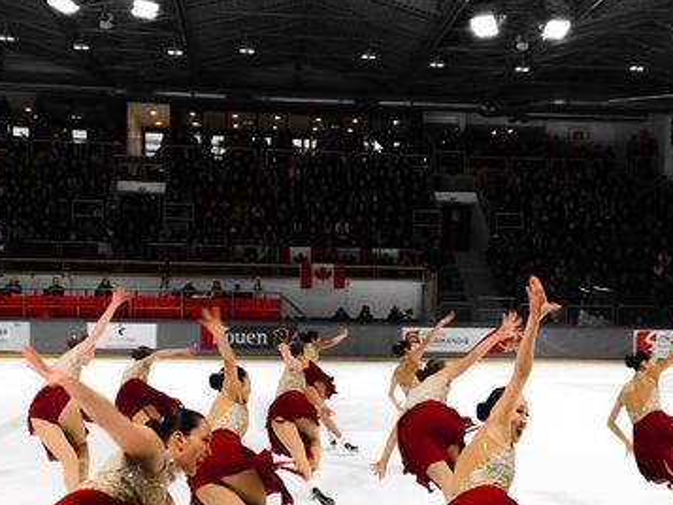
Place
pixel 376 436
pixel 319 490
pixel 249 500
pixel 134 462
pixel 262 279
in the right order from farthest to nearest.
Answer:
pixel 262 279 → pixel 376 436 → pixel 319 490 → pixel 249 500 → pixel 134 462

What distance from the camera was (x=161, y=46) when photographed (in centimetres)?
3068

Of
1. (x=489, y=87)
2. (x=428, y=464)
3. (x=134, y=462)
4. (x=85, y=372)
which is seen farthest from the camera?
(x=489, y=87)

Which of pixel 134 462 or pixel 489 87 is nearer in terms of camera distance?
pixel 134 462

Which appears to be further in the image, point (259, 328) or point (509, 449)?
point (259, 328)

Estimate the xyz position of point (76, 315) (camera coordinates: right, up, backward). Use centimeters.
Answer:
(-663, -163, -2264)

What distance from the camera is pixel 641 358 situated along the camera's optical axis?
718 cm

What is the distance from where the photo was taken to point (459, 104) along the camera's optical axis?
36.6m

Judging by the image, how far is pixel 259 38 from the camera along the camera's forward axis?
3080cm

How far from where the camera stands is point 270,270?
90.3ft

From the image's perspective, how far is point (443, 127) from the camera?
37523 mm

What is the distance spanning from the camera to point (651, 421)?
273 inches

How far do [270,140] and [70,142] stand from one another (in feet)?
25.1

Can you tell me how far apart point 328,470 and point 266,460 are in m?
4.14

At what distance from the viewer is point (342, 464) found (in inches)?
365

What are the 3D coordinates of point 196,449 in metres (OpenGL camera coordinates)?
(-0.51, -0.72, -3.20)

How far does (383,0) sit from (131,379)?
19.6m

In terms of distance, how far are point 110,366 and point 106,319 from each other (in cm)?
1510

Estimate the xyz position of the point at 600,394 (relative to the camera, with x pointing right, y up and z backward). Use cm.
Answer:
(476, -257, -1536)

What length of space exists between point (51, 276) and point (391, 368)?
475 inches

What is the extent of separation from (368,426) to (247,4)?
725 inches

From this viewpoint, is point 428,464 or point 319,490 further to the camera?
point 319,490

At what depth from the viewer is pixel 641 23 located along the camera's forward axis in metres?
27.2
